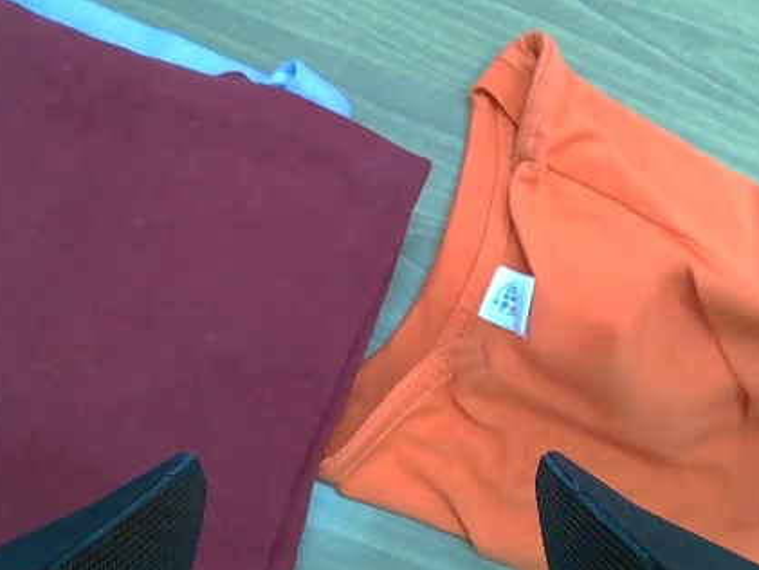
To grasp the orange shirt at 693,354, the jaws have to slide right.
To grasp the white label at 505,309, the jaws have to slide right.
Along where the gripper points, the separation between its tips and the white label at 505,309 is 148 millimetres.
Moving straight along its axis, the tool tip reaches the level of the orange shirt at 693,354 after 132 millimetres.
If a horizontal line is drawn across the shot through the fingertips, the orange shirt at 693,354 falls above it.
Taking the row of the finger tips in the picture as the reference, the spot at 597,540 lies below it.
